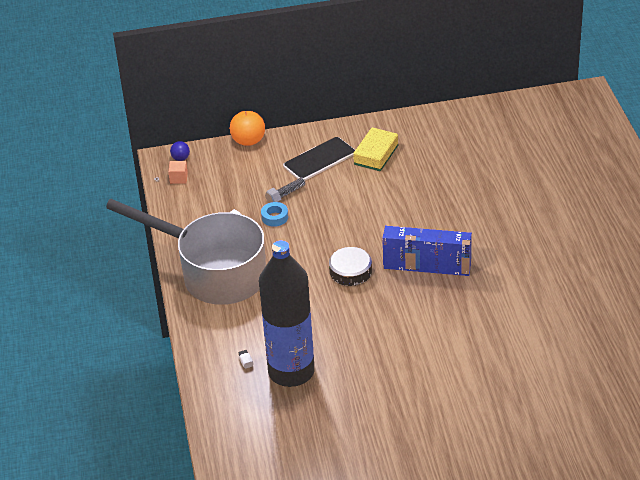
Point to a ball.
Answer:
[179, 151]

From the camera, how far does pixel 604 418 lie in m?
2.845

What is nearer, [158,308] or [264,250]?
[264,250]

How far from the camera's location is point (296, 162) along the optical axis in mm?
3420

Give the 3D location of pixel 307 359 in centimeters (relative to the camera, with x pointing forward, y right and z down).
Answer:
(291.4, -2.3, 22.0)

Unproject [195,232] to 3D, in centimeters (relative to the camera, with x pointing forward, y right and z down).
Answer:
(317.5, -24.9, -1.5)

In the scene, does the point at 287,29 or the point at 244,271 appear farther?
the point at 287,29

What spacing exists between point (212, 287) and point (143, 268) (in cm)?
130.8

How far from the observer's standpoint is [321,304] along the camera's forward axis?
310.0 centimetres

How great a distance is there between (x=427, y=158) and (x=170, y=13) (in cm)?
209.6

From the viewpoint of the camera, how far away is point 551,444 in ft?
9.206

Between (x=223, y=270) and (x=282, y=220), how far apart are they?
0.270 metres

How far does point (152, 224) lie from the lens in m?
3.150

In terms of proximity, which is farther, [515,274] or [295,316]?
[515,274]

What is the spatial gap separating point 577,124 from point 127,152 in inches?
67.11

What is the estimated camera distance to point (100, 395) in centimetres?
401.3

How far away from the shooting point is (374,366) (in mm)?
2968

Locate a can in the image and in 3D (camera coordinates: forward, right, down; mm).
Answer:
(350, 266), at (3126, 60, 52)

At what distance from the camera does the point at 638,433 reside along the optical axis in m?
2.815
